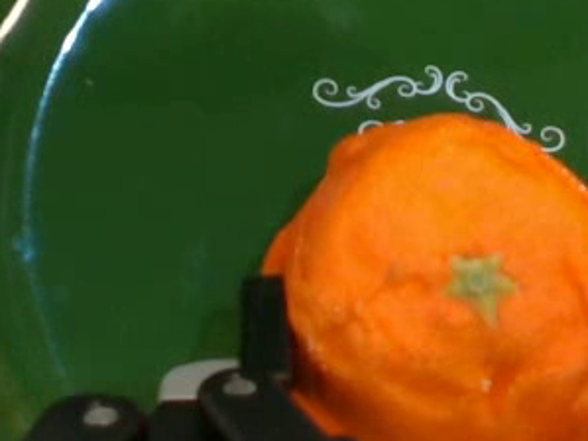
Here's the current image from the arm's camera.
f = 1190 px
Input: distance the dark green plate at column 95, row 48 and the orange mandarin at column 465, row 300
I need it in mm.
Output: 122mm
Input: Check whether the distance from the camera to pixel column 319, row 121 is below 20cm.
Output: No
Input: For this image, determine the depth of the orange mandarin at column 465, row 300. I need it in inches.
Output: 7in
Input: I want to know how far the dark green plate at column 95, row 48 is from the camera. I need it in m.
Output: 0.26m
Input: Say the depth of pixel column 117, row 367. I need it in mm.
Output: 251mm
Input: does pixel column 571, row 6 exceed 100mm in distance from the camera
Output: Yes
